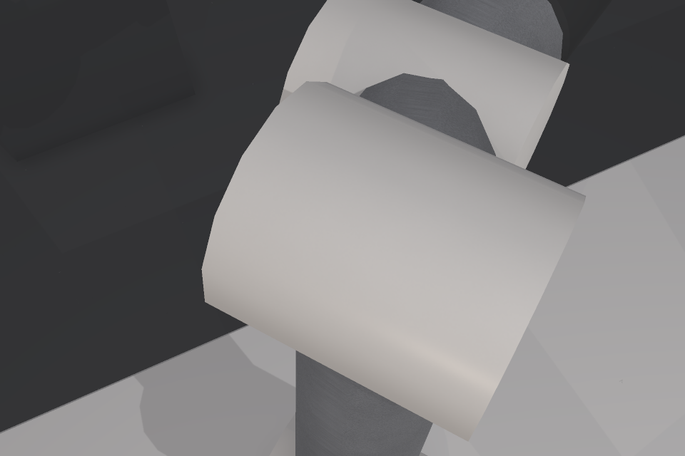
Seen from the camera, of the spot at <396, 302> and the spot at <517, 47> the further one is the spot at <517, 47>.
Of the two, the spot at <55, 58> and the spot at <429, 255>, the farther is the spot at <55, 58>.
In camera coordinates, the spot at <357, 355> has a depth of 24.9 cm.
By my estimate, the spot at <253, 290> is 25.4 cm from the camera.
The distance from the camera to the spot at <477, 343> is 22.9 cm.
The vector from the spot at <517, 47> to the spot at <429, 255> has a length of 13.6 cm.
The distance from the spot at <477, 343> to the spot at <357, 355> is 4.0 cm.
